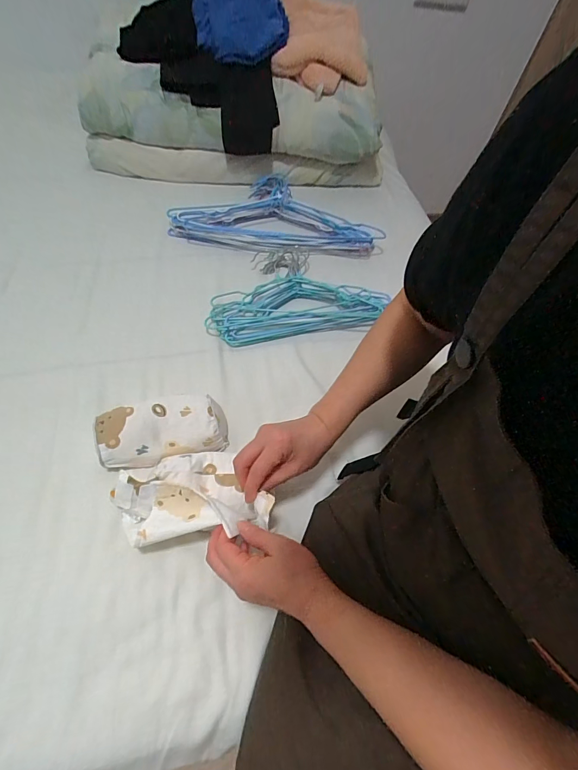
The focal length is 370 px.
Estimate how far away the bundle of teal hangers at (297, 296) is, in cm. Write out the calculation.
Edge pixels: (205, 328), (390, 298)
True size ~ 34.3 cm
Size in the image = sqrt((390 - 205)**2 + (328 - 298)**2) = 187 px
Depth = focal length * true size / size in the image = 370 * 34.3 / 187 = 67.9 cm
